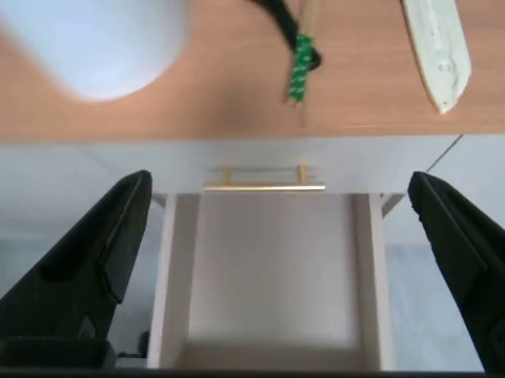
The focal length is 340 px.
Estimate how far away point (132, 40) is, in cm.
25.7
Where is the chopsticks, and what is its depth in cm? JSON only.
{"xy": [299, 57], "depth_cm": 29.9}
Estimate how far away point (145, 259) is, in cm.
103.1
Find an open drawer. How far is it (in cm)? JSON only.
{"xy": [269, 284], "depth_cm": 62.8}
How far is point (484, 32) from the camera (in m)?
0.31
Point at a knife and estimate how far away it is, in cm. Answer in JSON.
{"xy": [440, 53], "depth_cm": 29.4}
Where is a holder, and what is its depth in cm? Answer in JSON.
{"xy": [101, 42], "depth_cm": 23.9}
